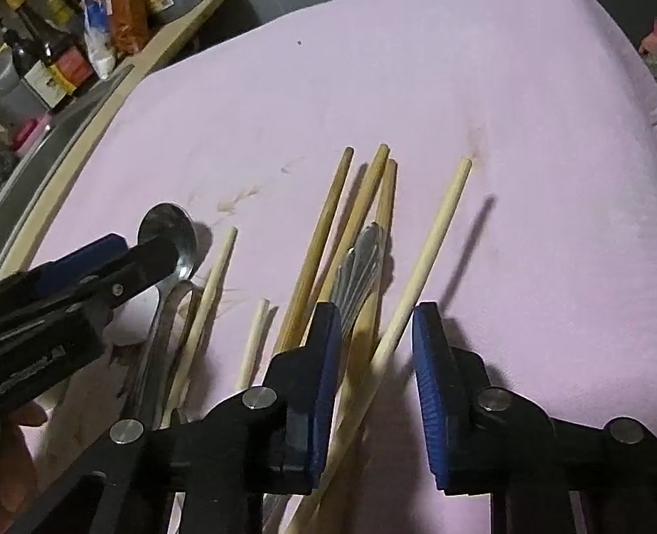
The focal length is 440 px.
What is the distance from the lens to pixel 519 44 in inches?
7.51

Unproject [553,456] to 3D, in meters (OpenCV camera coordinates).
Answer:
(0.037, 0.034, 0.062)

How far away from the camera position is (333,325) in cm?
11.3

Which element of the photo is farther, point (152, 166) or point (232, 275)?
point (152, 166)

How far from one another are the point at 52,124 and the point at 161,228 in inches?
30.61

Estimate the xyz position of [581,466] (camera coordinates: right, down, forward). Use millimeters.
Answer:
(44, 38, 63)

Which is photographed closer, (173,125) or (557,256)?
(557,256)

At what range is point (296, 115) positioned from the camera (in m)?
0.248

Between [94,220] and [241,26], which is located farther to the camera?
[241,26]

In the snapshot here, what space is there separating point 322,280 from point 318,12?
25.8 cm

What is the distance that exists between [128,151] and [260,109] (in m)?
0.163

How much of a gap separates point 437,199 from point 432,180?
0.037ft

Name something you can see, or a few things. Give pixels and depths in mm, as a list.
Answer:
- pale chopstick [433,255]: 141 mm
- fork [358,273]: 159 mm

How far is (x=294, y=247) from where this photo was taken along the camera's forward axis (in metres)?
0.194

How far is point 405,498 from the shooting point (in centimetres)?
11.4

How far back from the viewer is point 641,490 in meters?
0.052

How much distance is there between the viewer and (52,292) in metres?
0.198

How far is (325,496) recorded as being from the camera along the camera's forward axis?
12.0 centimetres
